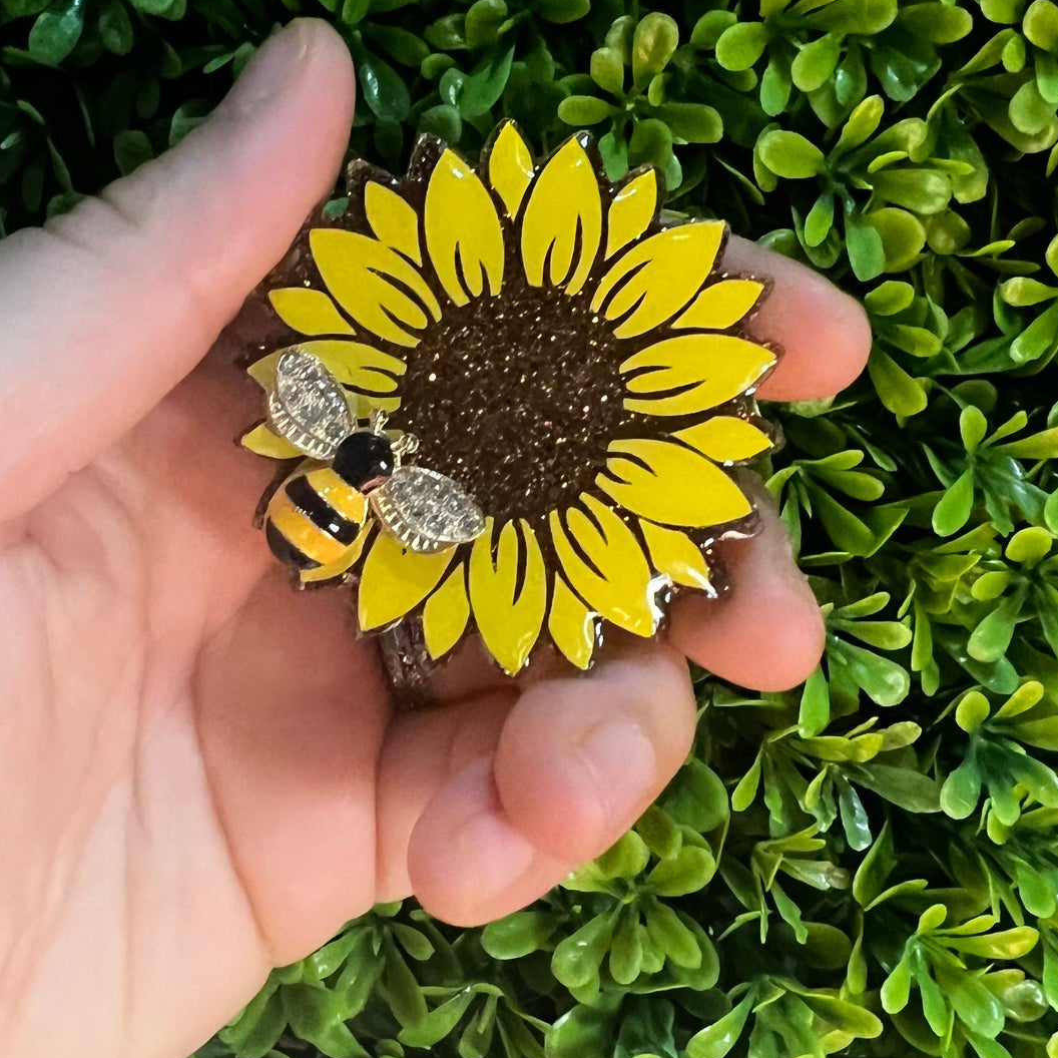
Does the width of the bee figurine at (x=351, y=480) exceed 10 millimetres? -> Yes
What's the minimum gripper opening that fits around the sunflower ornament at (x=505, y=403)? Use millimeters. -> 59 millimetres
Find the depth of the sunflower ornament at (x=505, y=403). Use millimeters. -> 194 millimetres
